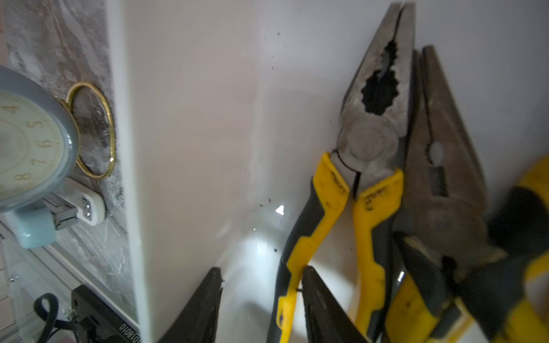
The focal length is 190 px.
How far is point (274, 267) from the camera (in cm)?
12.2
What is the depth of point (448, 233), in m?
0.065
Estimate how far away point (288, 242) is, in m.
0.093
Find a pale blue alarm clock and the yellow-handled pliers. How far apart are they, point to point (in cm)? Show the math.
Pale blue alarm clock: pixel (39, 131), depth ~ 12.4 cm
Yellow-handled pliers: pixel (359, 172), depth ~ 7.7 cm
Difference across the image ~ 18.5 cm
Depth difference = 12.4 - 7.7 = 4.7 cm
Distance = sqrt(difference across the image**2 + depth difference**2) = sqrt(18.5**2 + 4.7**2) = 19.1 cm
